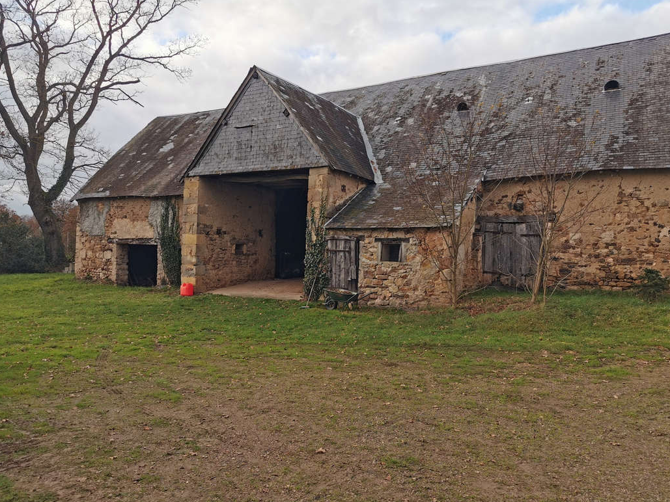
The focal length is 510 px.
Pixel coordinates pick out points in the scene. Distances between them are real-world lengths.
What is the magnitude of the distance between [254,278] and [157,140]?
8617 millimetres

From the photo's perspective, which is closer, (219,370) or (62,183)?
(219,370)

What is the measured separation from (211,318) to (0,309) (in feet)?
19.9

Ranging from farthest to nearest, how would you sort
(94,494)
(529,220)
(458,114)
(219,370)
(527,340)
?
(458,114), (529,220), (527,340), (219,370), (94,494)

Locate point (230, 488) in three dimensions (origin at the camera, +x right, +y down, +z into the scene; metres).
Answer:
(-0.91, 2.08, 4.42)

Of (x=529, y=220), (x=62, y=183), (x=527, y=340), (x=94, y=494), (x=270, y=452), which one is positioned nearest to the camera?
(x=94, y=494)

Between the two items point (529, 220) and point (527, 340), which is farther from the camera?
point (529, 220)

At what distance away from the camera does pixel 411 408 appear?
6.39 m

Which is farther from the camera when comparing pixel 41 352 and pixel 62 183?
pixel 62 183

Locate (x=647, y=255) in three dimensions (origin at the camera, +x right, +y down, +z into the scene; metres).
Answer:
(8.24, 0.13, 13.36)

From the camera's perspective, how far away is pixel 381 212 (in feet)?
47.4

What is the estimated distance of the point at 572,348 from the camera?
925cm

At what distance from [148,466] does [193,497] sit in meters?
0.82

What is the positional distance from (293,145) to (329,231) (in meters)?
2.88

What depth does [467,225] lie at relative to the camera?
14338 millimetres

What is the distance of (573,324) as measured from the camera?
35.2ft

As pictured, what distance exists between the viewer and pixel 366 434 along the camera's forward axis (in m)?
5.58

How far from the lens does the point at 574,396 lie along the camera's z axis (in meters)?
6.78

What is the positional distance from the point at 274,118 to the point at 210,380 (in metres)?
10.2

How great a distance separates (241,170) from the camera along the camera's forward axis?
16.1m

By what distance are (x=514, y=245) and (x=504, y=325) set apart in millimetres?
4843

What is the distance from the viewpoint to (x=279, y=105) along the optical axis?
15873 mm

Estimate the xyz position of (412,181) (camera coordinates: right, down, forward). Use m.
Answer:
(2.38, -2.16, 15.60)
